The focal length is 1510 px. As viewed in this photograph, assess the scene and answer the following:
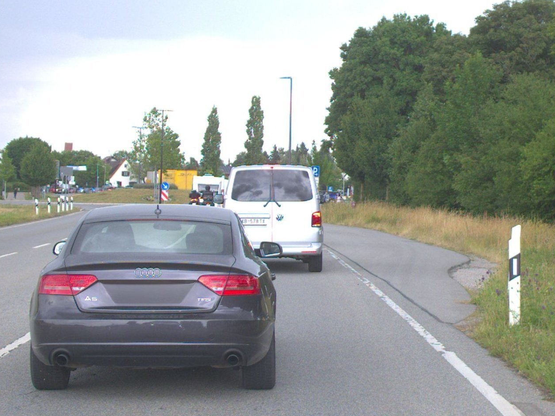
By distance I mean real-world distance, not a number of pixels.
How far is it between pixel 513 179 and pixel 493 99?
7.32m

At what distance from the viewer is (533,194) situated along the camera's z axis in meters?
56.6

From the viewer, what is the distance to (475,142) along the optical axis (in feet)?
217

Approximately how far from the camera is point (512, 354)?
13.9m

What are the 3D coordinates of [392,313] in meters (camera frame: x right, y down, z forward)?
(1.44, 1.31, 18.91)

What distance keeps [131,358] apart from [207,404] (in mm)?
748

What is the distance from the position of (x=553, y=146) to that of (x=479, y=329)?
38.1 m

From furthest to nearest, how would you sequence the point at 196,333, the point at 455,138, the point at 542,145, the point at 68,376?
the point at 455,138, the point at 542,145, the point at 68,376, the point at 196,333

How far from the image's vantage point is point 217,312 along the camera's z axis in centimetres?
1037

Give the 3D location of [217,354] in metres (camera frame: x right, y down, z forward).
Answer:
(-0.41, 0.99, 10.36)

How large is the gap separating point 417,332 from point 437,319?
5.83 feet

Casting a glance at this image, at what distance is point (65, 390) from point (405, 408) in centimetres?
248

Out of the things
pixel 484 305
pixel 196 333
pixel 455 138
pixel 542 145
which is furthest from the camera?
pixel 455 138

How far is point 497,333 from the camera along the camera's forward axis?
52.0 ft

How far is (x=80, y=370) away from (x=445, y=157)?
57962mm

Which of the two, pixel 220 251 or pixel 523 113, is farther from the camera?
pixel 523 113

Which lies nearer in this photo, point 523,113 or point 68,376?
point 68,376

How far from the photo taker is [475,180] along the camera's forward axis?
64460mm

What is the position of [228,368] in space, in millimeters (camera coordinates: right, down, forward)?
(-335, 1097, 10412)

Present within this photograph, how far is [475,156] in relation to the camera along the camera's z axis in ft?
210

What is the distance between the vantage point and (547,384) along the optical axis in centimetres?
1193

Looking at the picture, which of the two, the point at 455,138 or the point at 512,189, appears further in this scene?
the point at 455,138

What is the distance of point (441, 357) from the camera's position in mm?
13941
